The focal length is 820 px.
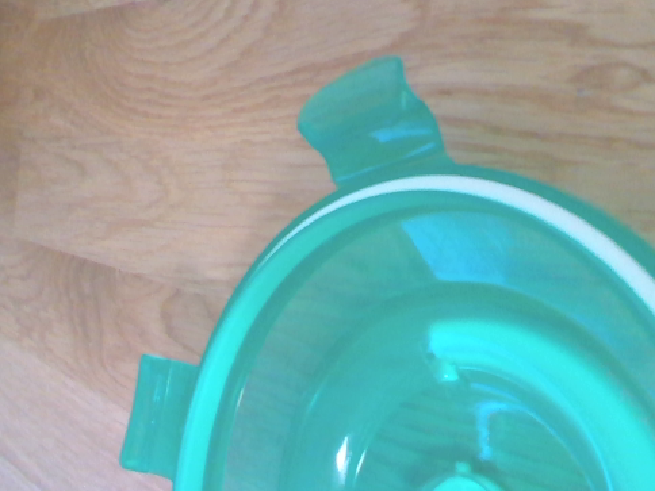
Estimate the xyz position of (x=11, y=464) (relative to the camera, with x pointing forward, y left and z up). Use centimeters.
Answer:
(35.9, 14.0, -9.7)

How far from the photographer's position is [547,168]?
0.563 ft

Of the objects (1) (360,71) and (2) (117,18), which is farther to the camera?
(2) (117,18)

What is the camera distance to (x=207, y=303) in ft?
0.837

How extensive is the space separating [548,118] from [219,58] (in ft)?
0.388

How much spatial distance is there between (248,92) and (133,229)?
76 mm

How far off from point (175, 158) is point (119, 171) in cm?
3.7

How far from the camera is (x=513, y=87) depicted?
0.584ft

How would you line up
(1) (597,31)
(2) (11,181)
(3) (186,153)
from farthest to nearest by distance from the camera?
(2) (11,181), (3) (186,153), (1) (597,31)

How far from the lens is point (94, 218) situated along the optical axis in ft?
1.018

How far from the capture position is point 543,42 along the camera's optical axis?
0.570 ft

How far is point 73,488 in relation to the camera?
0.315 meters

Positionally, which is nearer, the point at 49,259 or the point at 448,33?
the point at 448,33

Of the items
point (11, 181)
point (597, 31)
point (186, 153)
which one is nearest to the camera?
point (597, 31)

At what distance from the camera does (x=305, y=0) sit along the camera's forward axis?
0.227 meters

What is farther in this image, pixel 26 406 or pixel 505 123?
pixel 26 406

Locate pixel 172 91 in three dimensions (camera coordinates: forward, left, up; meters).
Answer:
(0.273, 0.052, 0.051)

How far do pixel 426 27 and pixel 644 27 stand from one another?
2.07 inches

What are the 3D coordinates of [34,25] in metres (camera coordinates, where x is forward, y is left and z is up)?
(0.356, 0.127, 0.095)

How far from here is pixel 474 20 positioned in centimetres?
18.6

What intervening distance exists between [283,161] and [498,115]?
7.0cm

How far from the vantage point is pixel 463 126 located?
187mm

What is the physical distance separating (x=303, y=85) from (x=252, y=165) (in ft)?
0.098
